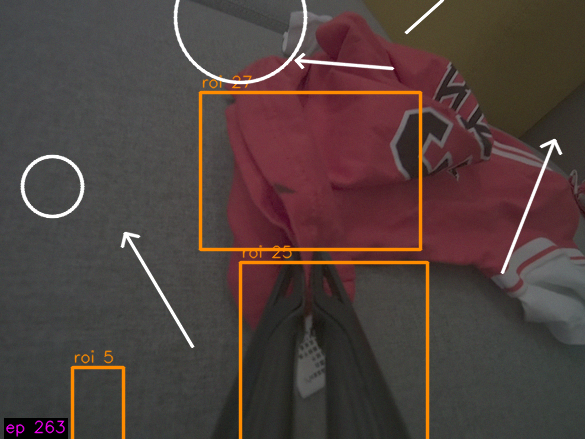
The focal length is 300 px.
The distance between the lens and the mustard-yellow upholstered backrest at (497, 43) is 20 in.
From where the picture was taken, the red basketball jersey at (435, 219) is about 7 in away.
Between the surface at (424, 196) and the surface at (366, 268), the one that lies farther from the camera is the surface at (424, 196).
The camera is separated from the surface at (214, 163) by 6 in.
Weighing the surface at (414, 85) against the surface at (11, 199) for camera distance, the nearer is the surface at (11, 199).
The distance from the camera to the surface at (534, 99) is 24 in.
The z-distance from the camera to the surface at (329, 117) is 6 in.
